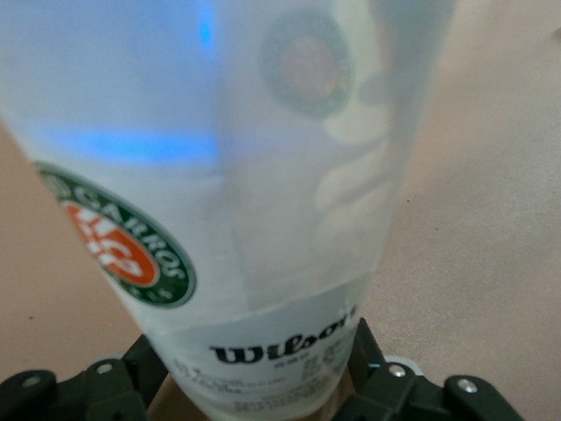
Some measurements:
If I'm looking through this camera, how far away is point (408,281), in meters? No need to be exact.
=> I'd estimate 0.18 meters.
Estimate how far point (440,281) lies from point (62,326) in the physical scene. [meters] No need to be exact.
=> Roughly 0.20 meters.
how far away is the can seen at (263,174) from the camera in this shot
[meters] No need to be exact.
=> The can seen at (263,174) sits about 0.07 meters away.
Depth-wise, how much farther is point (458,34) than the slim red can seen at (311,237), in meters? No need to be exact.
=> There isn't a slim red can in this view.
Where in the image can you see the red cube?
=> I can't see the red cube here.
